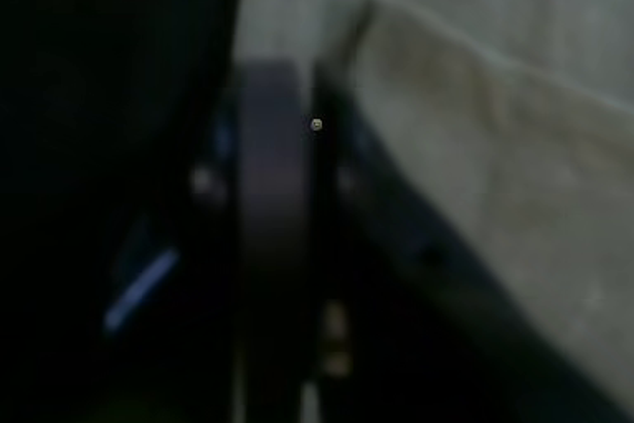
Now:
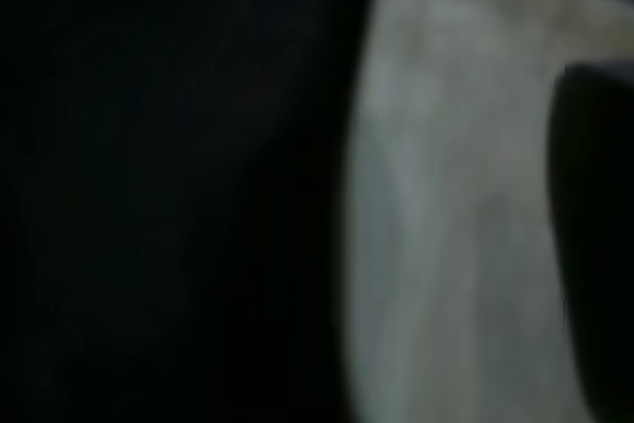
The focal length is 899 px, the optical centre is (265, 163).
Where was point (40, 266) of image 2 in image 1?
out of view
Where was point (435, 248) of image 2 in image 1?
out of view
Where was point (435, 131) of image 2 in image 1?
out of view
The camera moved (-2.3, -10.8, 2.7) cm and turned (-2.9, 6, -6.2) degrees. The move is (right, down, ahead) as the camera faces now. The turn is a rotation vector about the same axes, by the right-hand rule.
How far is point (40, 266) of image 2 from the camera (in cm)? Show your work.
Same point in image 1: out of view, so can't triangulate
Estimated depth ~ 15.7 cm
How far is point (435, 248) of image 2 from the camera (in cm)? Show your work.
Same point in image 1: out of view, so can't triangulate
Estimated depth ~ 16.3 cm
